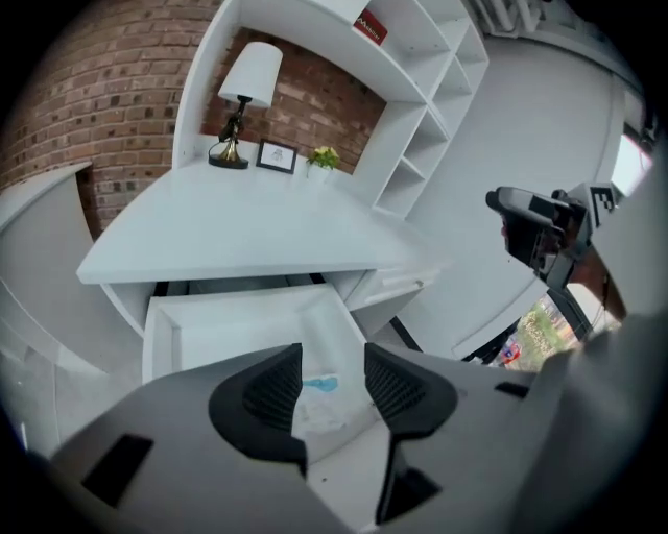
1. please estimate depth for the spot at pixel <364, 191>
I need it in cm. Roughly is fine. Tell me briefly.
69 cm, roughly.
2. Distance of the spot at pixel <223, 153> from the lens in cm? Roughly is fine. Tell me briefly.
It's about 36 cm away.
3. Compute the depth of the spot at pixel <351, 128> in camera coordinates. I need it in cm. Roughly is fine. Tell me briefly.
63 cm, roughly.
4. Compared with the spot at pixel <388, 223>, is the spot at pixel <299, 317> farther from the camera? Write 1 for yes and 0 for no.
0
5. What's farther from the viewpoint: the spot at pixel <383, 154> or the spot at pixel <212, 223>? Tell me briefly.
The spot at pixel <383, 154>, by depth.
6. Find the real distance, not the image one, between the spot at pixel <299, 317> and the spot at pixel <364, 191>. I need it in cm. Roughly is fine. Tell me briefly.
62 cm or so.
